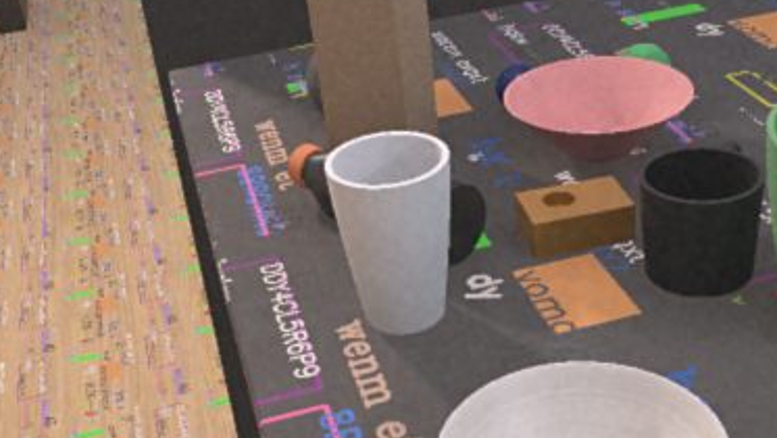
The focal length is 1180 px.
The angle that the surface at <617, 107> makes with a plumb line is 45 deg.
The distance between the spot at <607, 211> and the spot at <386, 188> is 17.4 centimeters.
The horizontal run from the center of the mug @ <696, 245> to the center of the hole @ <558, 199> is 9.4 centimeters.
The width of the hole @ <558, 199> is 2.1 centimeters.
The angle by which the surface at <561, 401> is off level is 51 deg.
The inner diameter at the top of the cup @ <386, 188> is 6.2 centimeters.
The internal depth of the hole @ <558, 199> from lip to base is 1.0 centimeters.
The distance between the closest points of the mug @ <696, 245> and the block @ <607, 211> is 1.7 centimeters.
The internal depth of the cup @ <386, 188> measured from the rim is 9.6 centimeters.
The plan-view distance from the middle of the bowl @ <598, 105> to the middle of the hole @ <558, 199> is 12.7 centimeters.
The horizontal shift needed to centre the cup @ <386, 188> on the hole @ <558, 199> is 12.5 centimeters.
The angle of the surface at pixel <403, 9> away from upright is 1 deg.
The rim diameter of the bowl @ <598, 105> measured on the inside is 12.9 centimeters.
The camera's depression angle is 29 deg.
